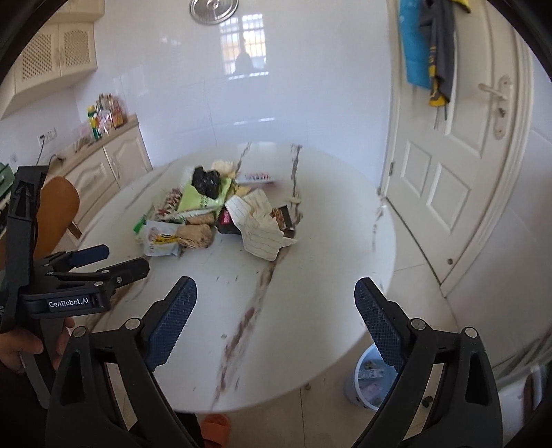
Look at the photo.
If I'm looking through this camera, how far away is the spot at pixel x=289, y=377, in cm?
~11.5 centimeters
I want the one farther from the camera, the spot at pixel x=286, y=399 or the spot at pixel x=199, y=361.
The spot at pixel x=286, y=399
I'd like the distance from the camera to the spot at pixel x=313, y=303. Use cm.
~16.3 centimeters
